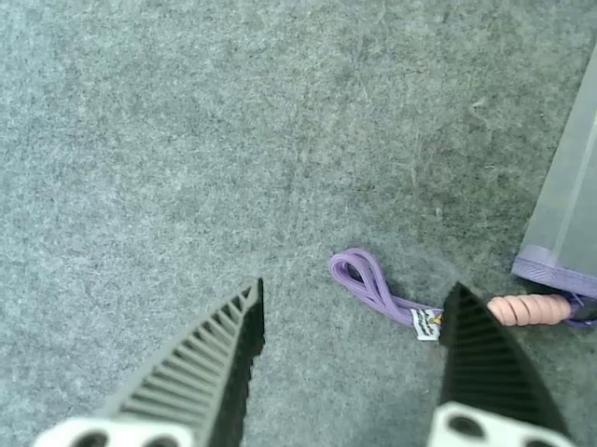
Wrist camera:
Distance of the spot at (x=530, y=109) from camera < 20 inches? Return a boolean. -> True
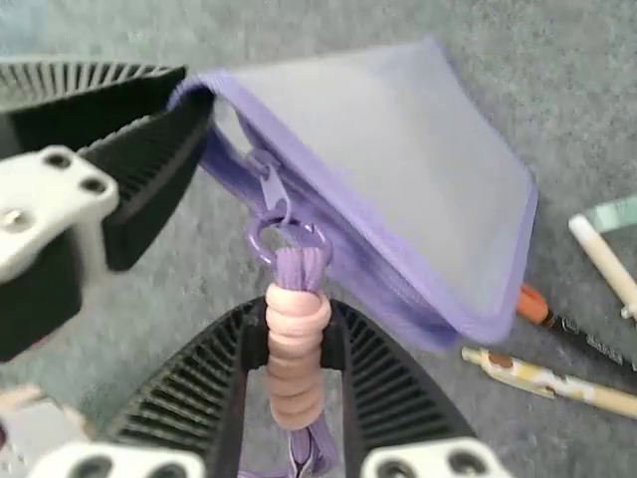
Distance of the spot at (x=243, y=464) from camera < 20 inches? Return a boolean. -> True
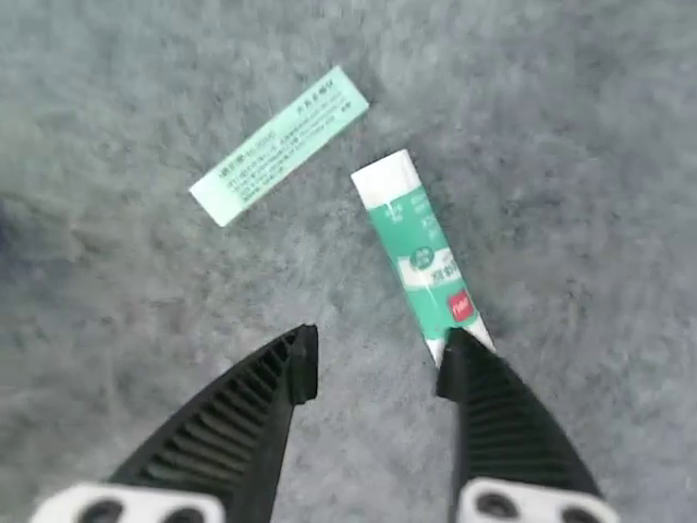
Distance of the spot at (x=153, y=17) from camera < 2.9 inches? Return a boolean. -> False
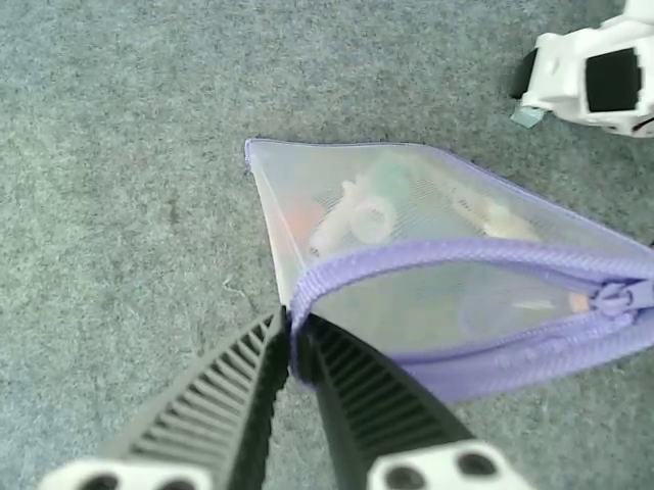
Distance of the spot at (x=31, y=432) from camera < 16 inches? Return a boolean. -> True
